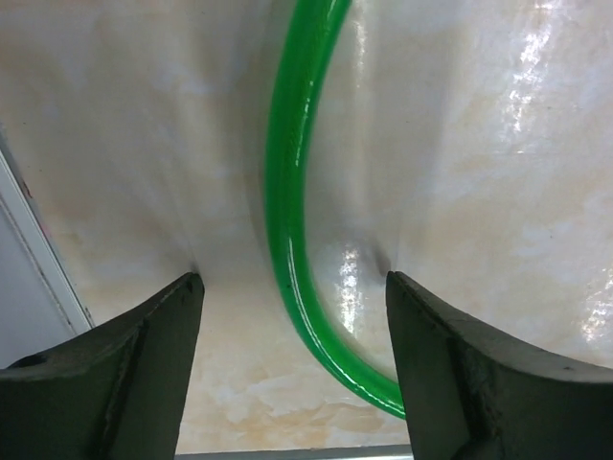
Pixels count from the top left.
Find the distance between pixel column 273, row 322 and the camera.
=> 16.6 centimeters
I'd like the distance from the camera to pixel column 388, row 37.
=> 10.6 centimeters
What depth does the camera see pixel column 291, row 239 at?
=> 13.6 centimeters
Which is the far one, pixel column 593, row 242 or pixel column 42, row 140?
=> pixel column 593, row 242
